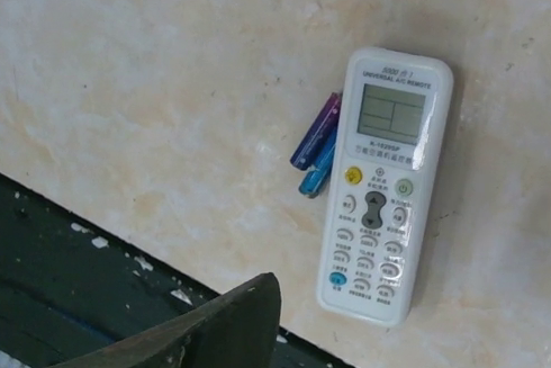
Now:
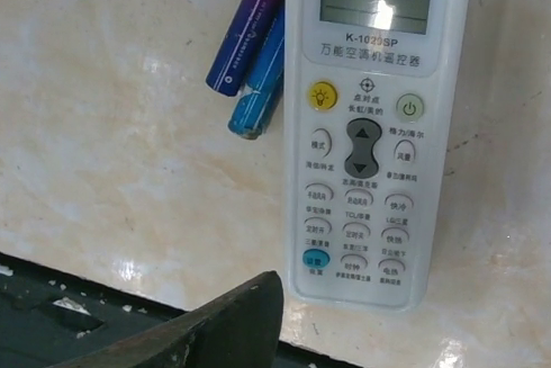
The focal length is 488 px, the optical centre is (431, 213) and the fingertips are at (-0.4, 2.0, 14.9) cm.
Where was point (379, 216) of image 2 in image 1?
[379, 255]
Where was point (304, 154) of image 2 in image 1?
[338, 210]
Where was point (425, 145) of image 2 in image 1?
[412, 212]
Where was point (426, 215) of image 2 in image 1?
[410, 258]
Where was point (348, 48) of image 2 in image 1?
[370, 150]
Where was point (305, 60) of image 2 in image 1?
[346, 153]
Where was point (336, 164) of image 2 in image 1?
[357, 218]
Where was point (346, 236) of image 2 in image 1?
[358, 266]
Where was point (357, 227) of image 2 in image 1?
[365, 261]
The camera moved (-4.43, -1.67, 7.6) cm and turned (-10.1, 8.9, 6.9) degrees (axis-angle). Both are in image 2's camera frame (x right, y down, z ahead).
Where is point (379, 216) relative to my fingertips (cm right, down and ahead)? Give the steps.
Match in image 1: (379, 255)
Lens distortion: small
Corrected for the turn = (379, 255) rotated by (10.1, -8.9, -6.9) degrees = (301, 180)
Disparity in x = 301 - 379 = -78 px
Pixels from centre = 301 - 431 = -130 px
Depth = (focal length * move right - pixels from centre * move ahead) / disparity = (488 * (-4.43) - (-130) * 7.6) / (-78) = (-2161.84 - (-988)) / (-78) = -1173.84 / (-78) = 15.0 cm
Right of the camera = (x - centre x) * depth / focal length = (379 - 431) * 15.0 / 488 = -1.6 cm
Down from the camera = (y - centre y) * depth / focal length = (216 - 213) * 15.0 / 488 = 0.1 cm
From the fingertips = (right, down, depth) - fingertips = (-1.6, 0.1, 15.0) - (-0.4, 2.0, 14.9) = (-1.2, -1.9, 0.1) cm
Between the fingers? no
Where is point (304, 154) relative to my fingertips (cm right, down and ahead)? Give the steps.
Match in image 1: (338, 210)
Lens distortion: small
Corrected for the turn = (338, 210) rotated by (10.1, -8.9, -6.9) degrees = (249, 138)
Disparity in x = 249 - 304 = -55 px
Pixels from centre = 249 - 431 = -182 px
Depth = (focal length * move right - pixels from centre * move ahead) / disparity = (488 * (-4.43) - (-182) * 7.6) / (-55) = (-2161.84 - (-1383.2)) / (-55) = -778.64 / (-55) = 14.2 cm
Right of the camera = (x - centre x) * depth / focal length = (304 - 431) * 14.2 / 488 = -3.7 cm
Down from the camera = (y - centre y) * depth / focal length = (154 - 213) * 14.2 / 488 = -1.7 cm
From the fingertips = (right, down, depth) - fingertips = (-3.7, -1.7, 14.2) - (-0.4, 2.0, 14.9) = (-3.3, -3.7, -0.7) cm
Between the fingers? no
